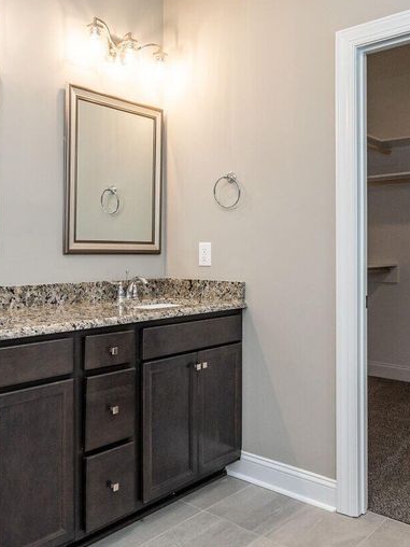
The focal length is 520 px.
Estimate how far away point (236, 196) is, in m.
2.754
